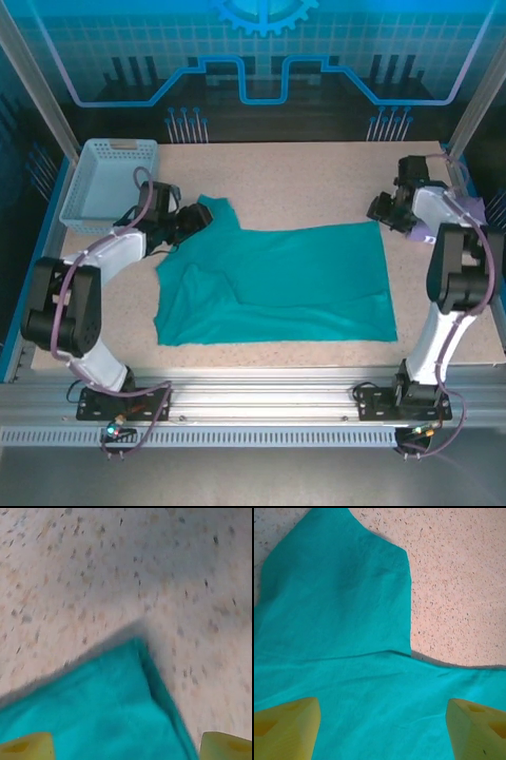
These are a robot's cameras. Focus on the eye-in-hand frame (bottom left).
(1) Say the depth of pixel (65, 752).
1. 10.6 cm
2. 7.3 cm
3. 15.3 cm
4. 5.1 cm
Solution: 3. 15.3 cm
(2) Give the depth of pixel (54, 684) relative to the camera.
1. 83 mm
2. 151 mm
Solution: 2. 151 mm
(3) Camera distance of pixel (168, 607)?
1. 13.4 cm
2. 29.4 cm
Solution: 1. 13.4 cm
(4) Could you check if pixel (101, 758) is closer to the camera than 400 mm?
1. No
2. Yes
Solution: 2. Yes
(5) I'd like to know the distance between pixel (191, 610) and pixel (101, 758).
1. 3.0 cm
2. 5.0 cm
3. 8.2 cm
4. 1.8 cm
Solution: 3. 8.2 cm
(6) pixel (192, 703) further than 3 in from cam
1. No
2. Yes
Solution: 2. Yes
